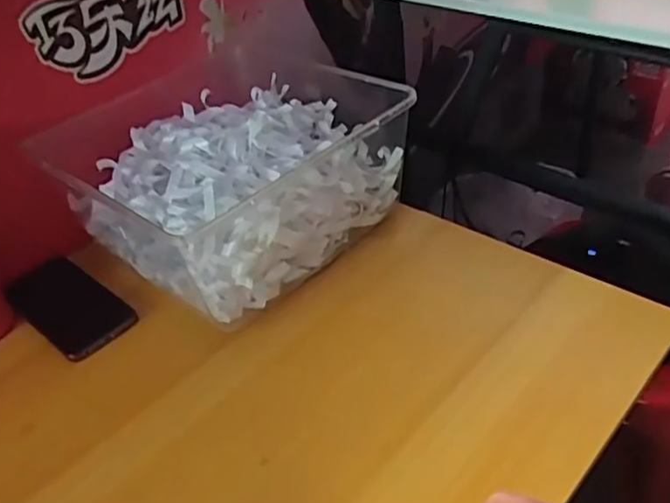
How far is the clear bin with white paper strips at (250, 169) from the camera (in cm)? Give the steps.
Edge pixels: (100, 244), (414, 90)
Actual size ≈ 37.7 cm
Size in the image = √((414 - 100)² + (244 - 90)²) = 350 px
Focal length ≈ 620 px
Depth = focal length · actual size / size in the image = 620 · 37.7 / 350 = 66.8 cm
